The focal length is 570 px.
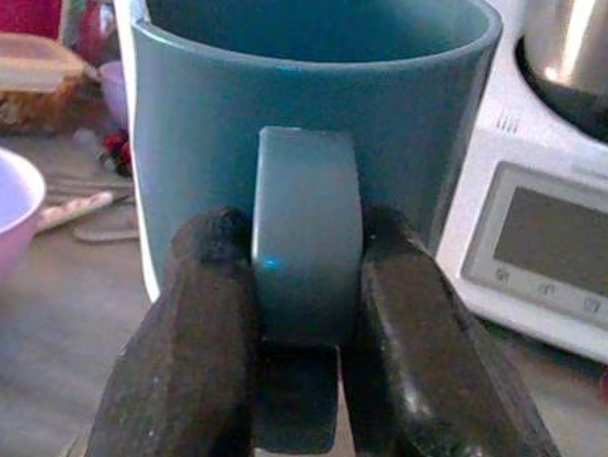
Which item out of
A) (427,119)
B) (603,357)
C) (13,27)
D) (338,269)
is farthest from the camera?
(13,27)

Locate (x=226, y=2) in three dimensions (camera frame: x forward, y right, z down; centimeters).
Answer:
(15.0, -2.1, -6.1)

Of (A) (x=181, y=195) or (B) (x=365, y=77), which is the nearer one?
(B) (x=365, y=77)

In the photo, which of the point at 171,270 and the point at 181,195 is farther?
the point at 181,195

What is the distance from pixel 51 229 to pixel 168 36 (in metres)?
0.298

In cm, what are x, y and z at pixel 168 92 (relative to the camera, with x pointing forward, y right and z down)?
(9.8, -2.4, -2.4)

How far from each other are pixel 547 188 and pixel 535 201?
11 mm

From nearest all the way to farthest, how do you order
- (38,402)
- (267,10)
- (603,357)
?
1. (267,10)
2. (38,402)
3. (603,357)

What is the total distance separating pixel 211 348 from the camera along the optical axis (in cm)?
6.2

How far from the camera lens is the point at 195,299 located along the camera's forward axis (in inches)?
2.65

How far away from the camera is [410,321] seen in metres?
0.066

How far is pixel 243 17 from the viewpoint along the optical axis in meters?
0.154

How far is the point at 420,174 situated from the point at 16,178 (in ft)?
0.794

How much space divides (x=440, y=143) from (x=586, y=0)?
317mm

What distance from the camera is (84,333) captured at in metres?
0.280

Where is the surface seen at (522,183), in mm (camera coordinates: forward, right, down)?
(352, 129, -28)

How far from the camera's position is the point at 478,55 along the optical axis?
10.3 centimetres

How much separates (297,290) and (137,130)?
0.060 meters

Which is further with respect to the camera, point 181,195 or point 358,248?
point 181,195

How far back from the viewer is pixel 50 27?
60.8 cm

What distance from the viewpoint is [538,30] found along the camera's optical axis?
15.28 inches

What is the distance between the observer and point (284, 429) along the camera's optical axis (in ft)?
0.297

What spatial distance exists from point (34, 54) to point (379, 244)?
0.511 metres
